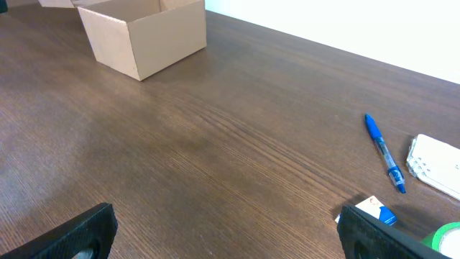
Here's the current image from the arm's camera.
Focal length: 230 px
How far off is the box near [146, 32] from the hand's fingertips, in centimetres? Just the number.
=> 37.6
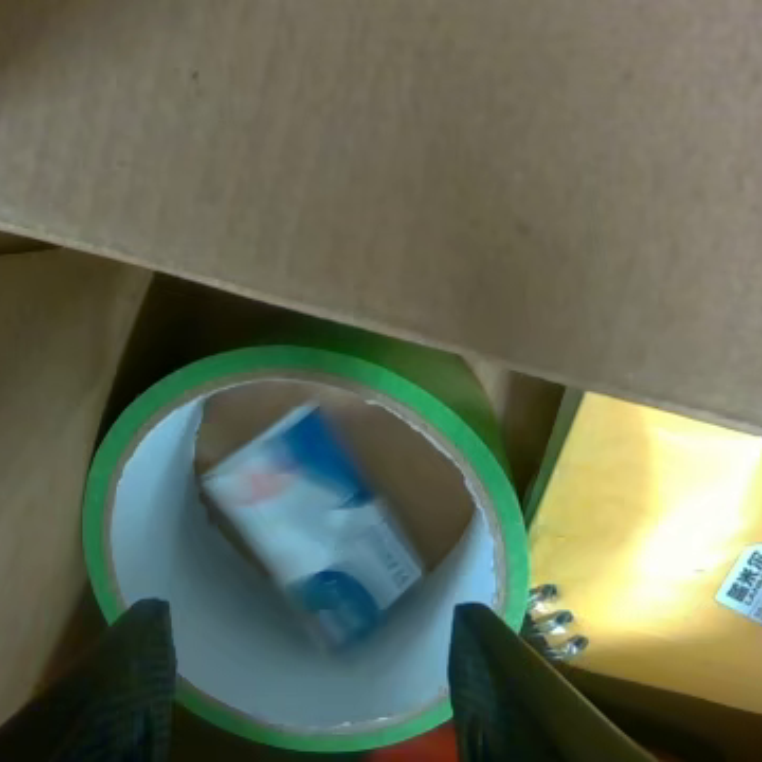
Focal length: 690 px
How far off is the tape roll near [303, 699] from the hand's fingertips, in centimetres? Just the number.
=> 6.8
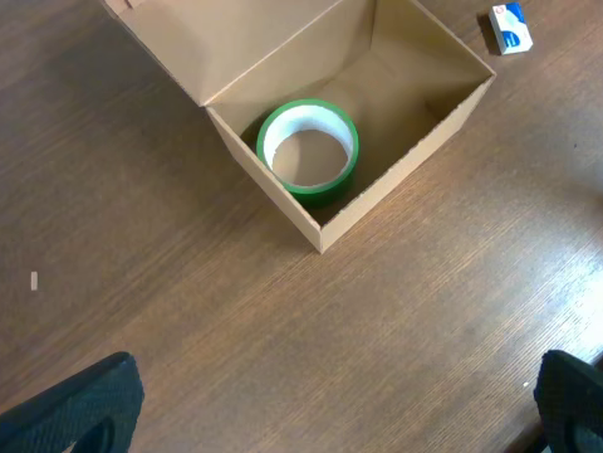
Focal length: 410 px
How far off is the green tape roll from the hand's fingertips, in centimetres? Just the number.
=> 32.8
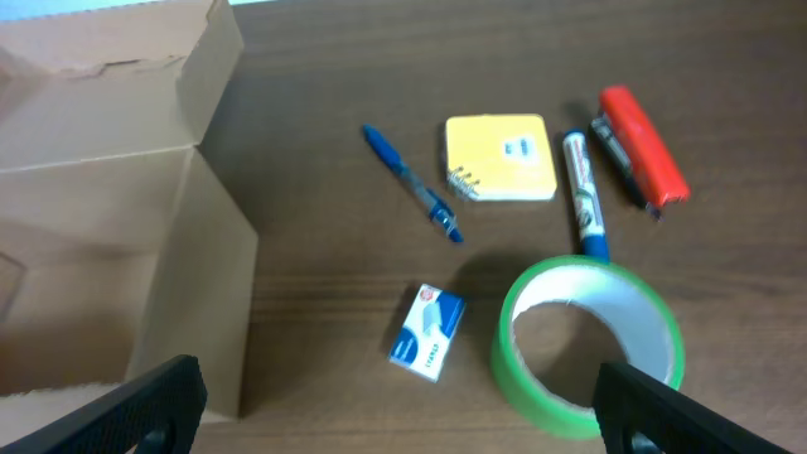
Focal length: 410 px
How far off is the box near [421, 344] from the hand's fingertips, in centimetres? Just the number.
=> 15.8
